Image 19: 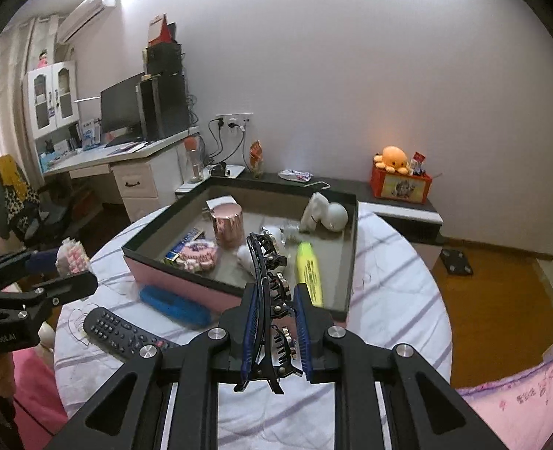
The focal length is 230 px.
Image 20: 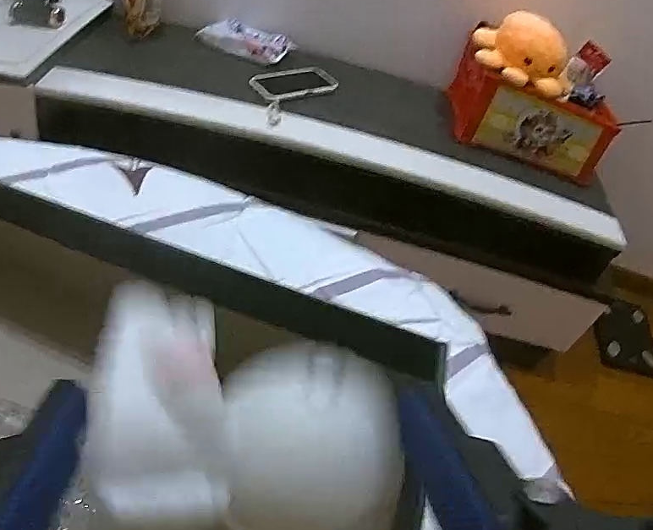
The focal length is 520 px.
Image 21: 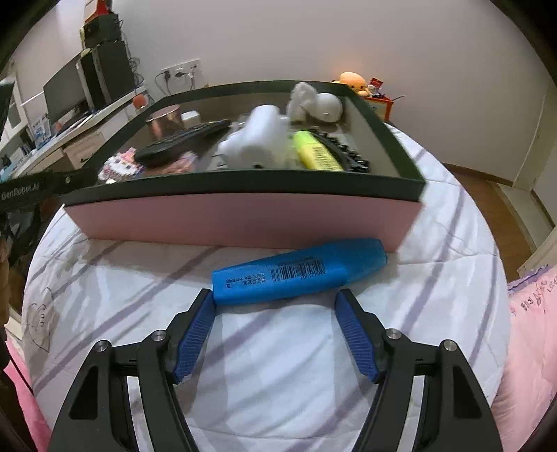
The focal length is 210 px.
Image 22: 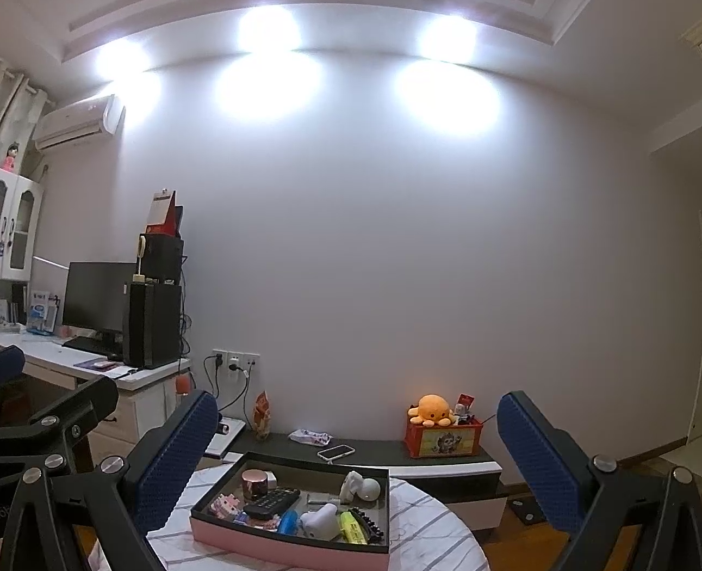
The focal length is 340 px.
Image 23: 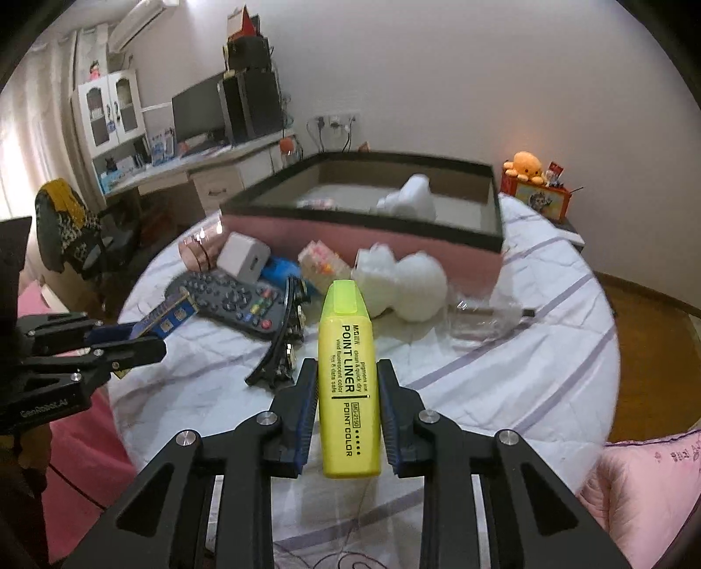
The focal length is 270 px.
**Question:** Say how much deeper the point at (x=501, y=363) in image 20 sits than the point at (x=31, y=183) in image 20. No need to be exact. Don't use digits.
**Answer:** Nine hundred forty-six millimetres

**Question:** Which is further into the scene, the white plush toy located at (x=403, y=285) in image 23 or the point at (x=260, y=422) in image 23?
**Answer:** The white plush toy located at (x=403, y=285) in image 23

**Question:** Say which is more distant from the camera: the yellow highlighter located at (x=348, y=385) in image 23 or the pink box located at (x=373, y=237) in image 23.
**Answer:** The pink box

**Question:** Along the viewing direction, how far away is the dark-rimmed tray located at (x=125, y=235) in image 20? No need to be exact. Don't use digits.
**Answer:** One hundred sixty-one millimetres

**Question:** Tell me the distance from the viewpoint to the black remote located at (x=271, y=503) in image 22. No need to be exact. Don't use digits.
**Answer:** Four hundred thirty-four millimetres

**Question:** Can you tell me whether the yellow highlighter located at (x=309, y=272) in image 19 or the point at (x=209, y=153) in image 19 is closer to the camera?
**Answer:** The yellow highlighter located at (x=309, y=272) in image 19

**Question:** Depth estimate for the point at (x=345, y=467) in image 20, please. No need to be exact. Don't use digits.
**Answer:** One hundred six millimetres

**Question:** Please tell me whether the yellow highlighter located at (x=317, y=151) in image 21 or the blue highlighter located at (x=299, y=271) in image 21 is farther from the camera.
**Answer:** The yellow highlighter

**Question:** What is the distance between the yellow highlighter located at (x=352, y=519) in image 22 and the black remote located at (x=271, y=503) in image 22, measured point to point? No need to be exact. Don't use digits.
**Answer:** One hundred thirty millimetres

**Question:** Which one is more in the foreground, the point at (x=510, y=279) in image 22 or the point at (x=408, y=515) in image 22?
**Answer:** The point at (x=408, y=515) in image 22

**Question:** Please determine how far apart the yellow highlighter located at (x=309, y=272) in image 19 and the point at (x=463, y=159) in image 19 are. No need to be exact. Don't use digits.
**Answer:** One thousand five hundred nine millimetres

